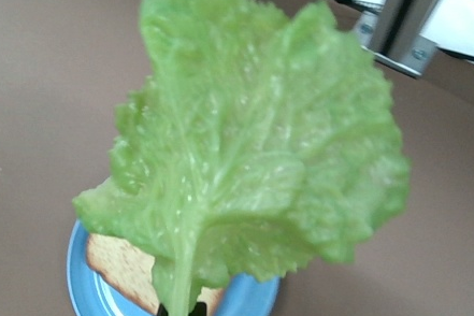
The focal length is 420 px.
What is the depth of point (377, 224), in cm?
14.3
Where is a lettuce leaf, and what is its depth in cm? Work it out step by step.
Location: (253, 153)
Edge pixels: (84, 224), (364, 50)
Size in pixels = √((364 - 84)² + (224 - 50)²) = 330 px
Real size ≈ 11.5 cm
Distance from the camera = focal length × real size / size in pixels = 420 × 11.5 / 330 = 14.6 cm
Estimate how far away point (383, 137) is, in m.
0.138
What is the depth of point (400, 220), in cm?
37.7
